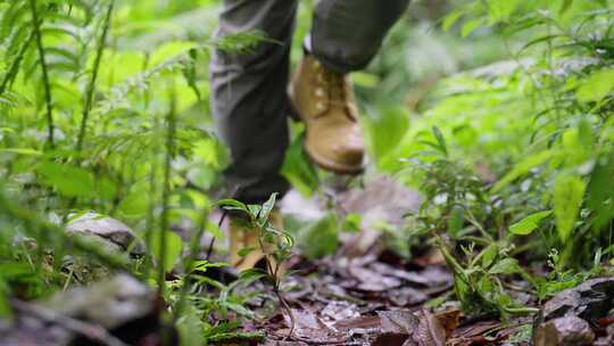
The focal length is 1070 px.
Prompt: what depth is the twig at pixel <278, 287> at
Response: Roughly 1.45 meters.

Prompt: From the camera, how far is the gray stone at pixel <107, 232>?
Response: Roughly 1.61 meters.

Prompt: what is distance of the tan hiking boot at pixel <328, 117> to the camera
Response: Roughly 2.24 meters.

